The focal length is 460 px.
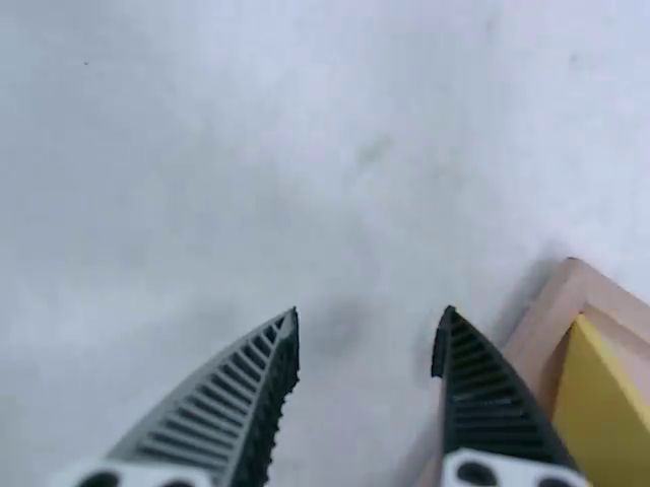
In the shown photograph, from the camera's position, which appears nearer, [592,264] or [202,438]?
[202,438]

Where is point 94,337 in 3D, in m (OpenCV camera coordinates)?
(-0.067, 0.027, 0.134)

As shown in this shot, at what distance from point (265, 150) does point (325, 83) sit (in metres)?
0.03

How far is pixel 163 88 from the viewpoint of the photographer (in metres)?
0.13

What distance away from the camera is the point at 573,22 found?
13.6 centimetres

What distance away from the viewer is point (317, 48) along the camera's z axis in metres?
0.13

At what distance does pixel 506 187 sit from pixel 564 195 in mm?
18

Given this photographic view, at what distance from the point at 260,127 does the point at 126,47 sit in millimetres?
42

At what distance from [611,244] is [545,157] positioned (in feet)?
0.11

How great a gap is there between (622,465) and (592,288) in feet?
0.16

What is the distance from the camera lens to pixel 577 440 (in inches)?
5.36

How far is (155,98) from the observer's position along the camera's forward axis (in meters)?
0.13

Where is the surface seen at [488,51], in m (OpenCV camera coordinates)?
(0.048, -0.057, 0.135)

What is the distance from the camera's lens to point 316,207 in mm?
135

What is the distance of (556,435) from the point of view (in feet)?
0.27

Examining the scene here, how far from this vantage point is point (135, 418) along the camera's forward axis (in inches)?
5.41

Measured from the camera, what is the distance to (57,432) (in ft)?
0.45

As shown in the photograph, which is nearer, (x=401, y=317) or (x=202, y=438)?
(x=202, y=438)

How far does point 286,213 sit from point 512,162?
2.73 inches

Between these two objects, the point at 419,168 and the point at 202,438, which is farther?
the point at 419,168

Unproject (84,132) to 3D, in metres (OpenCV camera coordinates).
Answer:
(-0.067, -0.031, 0.129)
